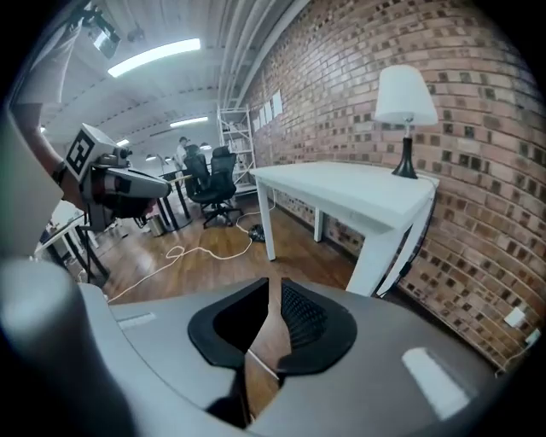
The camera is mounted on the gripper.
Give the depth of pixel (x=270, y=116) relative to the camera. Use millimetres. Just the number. 1521
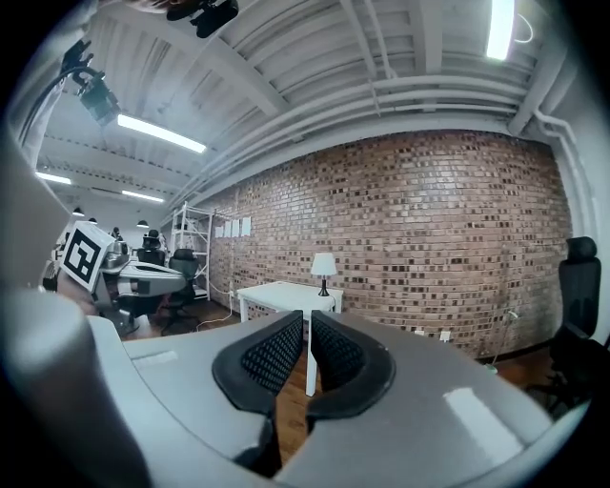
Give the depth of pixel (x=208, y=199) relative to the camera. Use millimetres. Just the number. 2995
